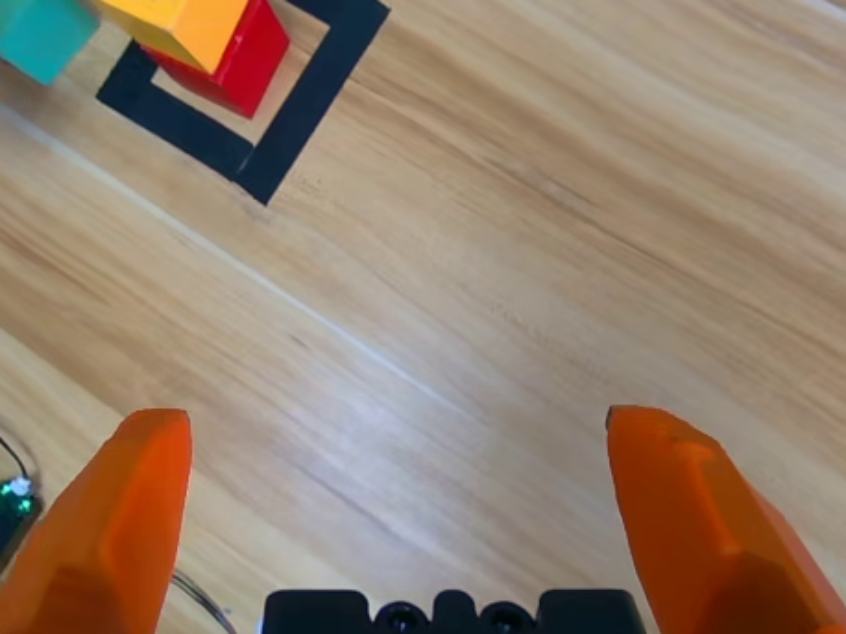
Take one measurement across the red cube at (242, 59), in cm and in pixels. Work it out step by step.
True size ≈ 4.9 cm
Endpoints: (188, 88), (286, 36)
Size in pixels = √((286 - 188)² + (88 - 36)²) = 111 px
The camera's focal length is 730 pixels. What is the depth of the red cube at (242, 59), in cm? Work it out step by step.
Distance from the camera = focal length × true size / size in pixels = 730 × 4.9 / 111 = 32.2 cm
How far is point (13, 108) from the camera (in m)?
0.350
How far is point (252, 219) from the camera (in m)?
0.330
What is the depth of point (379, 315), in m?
0.320
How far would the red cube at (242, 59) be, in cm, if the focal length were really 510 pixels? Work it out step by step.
Distance from the camera = focal length × true size / size in pixels = 510 × 4.9 / 111 = 22.5 cm
